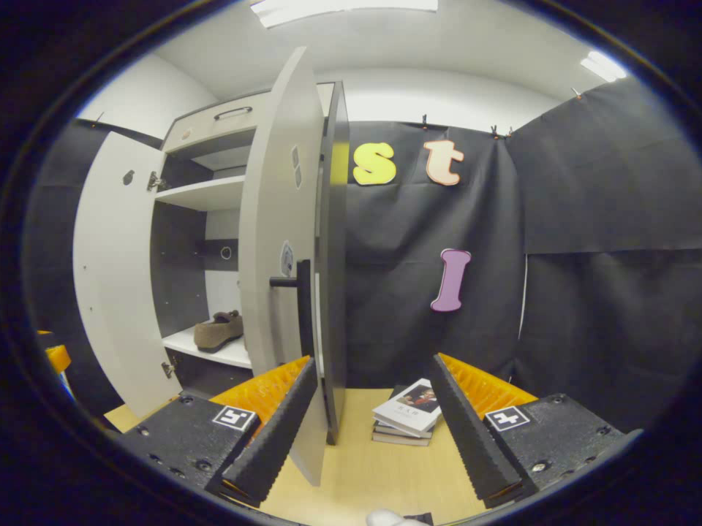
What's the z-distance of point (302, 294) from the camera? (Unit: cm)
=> Approx. 19.6 cm
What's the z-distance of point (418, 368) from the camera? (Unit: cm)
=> Approx. 94.9 cm
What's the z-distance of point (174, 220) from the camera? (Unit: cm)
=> Approx. 54.6 cm
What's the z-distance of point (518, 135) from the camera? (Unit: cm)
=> Approx. 73.0 cm
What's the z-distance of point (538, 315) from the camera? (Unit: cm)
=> Approx. 75.8 cm
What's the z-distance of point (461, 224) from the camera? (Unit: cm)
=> Approx. 90.1 cm
